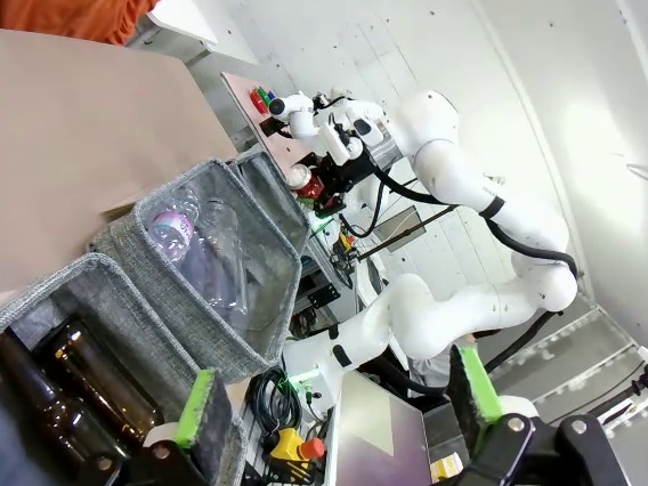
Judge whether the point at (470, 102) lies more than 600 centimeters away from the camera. no
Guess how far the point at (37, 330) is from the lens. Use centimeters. The depth is 27.5 centimeters.
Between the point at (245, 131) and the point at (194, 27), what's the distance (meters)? That's roughly 0.651 meters.
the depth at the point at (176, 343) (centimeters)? About 33.1 centimeters.
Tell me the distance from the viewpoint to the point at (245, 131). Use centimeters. 185.8 centimeters from the camera.
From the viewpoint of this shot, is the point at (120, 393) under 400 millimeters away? yes
